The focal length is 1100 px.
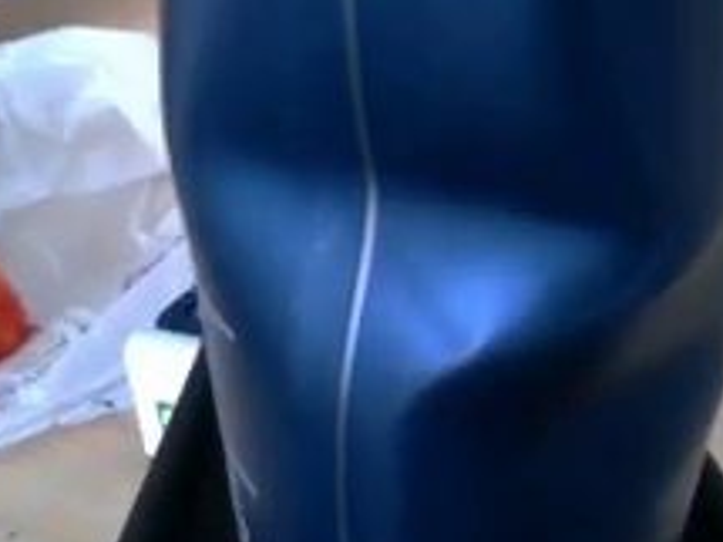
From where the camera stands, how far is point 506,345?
52 millimetres

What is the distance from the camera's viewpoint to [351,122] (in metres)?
0.050

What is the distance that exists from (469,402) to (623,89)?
1.6cm

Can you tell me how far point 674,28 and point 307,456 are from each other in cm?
2.8

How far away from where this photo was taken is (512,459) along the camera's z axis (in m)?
0.055

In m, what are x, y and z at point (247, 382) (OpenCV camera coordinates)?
(-0.007, 0.006, 0.060)

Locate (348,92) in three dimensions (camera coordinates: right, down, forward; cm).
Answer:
(-0.1, -0.8, 5.0)

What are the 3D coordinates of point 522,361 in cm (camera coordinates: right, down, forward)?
(0.7, 0.4, 5.2)

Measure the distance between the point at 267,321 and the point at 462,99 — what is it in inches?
0.63

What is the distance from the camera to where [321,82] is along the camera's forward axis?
50mm

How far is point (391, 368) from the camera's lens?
0.176 ft

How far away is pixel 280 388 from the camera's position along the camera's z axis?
0.058m

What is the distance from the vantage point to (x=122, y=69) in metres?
0.647

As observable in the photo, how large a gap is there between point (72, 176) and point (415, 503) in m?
0.675

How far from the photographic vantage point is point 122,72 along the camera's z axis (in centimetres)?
64.8

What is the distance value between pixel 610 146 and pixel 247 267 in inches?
0.75

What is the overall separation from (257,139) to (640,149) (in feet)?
0.059

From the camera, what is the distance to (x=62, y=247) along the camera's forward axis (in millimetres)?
689
